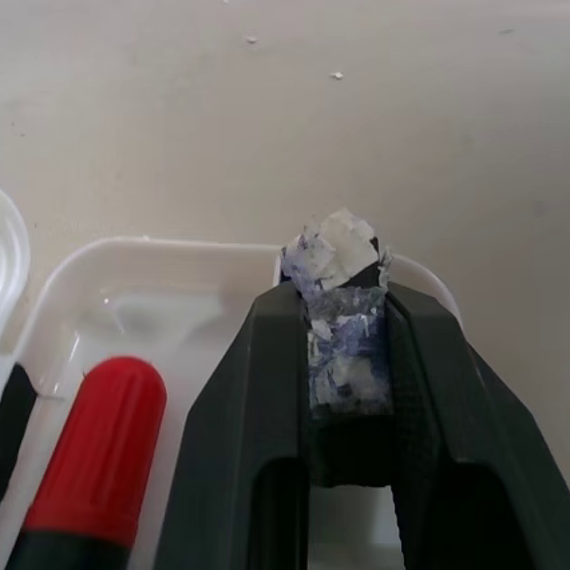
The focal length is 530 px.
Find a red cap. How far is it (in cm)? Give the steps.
Position in the image: (97, 440)
Edge pixels: (78, 534), (119, 357)
Size in pixels = √((119 - 78)² + (534 - 357)²) = 182 px
Actual size ≈ 3.4 cm
Depth = focal length · actual size / size in pixels = 530 · 3.4 / 182 = 9.9 cm
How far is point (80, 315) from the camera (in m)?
0.128
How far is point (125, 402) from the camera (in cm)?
10.6
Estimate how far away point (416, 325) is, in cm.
7.5
